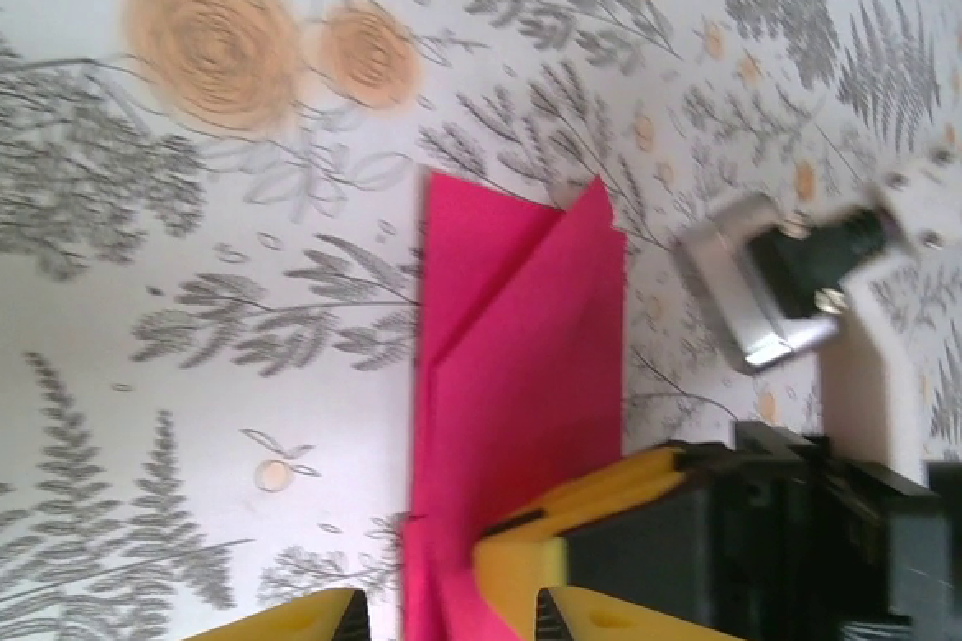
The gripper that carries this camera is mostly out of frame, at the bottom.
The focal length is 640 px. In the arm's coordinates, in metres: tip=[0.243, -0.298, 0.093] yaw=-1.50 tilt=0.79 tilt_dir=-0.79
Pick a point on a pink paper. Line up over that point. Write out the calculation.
Pink paper: at (522, 285)
Going straight down, the gripper lands at: (257, 532)
Gap right in the picture ≈ 0.082 m
Gap up in the picture ≈ 0.067 m
Picture right, in the arm's axes = (cos(yaw), sin(yaw)) = (cos(-1.50), sin(-1.50)) = (0.071, -0.997)
Picture up, in the arm's axes = (-sin(yaw), cos(yaw)) = (0.997, 0.071)
Move = gap right · picture right + gap up · picture up = 0.082 · (0.071, -0.997) + 0.067 · (0.997, 0.071) = (0.073, -0.077) m
Target = tip + move = (0.243, -0.298) + (0.073, -0.077) = (0.316, -0.375) m
Distance to move = √(0.073² + (-0.077)²) = 0.106 m
Already lined up (within 0.02 m)? 0.106 ≥ 0.02, so no
